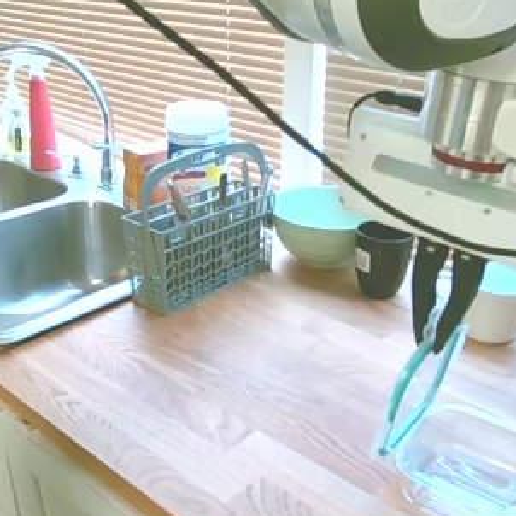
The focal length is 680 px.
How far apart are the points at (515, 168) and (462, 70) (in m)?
0.070
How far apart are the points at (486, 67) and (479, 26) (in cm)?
5.4
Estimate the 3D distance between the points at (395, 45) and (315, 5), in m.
0.060
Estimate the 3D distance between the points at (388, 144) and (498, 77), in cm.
9.9
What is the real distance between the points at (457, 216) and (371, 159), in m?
0.078
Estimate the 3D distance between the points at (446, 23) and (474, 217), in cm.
15.9
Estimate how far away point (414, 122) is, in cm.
49.0
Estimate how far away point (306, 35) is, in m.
0.436
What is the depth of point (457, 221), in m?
0.483
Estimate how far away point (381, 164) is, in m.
0.508
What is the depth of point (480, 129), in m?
0.424
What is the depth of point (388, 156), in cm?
50.2
